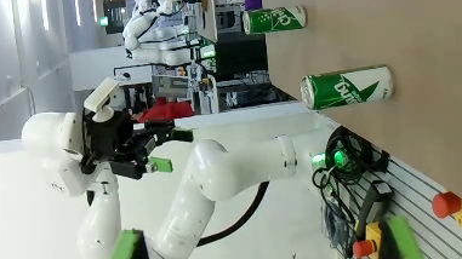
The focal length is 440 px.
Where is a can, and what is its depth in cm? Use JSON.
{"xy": [360, 85], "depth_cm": 61.7}
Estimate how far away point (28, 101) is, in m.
3.823
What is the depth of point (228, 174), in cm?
105.4
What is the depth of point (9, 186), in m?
1.914
